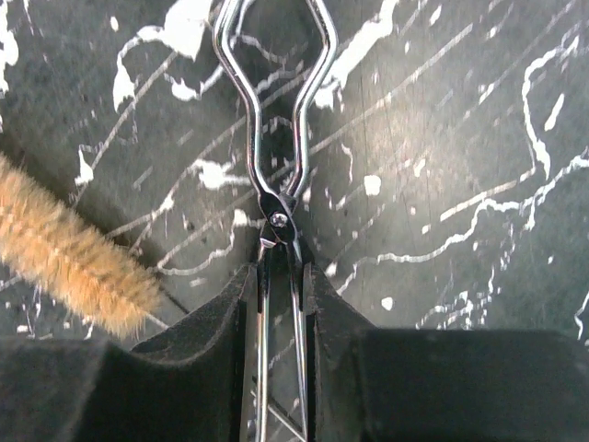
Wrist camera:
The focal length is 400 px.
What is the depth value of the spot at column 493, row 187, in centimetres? 14.0
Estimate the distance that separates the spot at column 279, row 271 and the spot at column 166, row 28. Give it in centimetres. 9.1
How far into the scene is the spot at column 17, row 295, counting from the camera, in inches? 6.3
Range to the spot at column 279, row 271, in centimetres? 15.3
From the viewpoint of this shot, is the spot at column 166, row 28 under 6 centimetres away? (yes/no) no
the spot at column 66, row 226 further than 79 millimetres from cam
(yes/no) yes
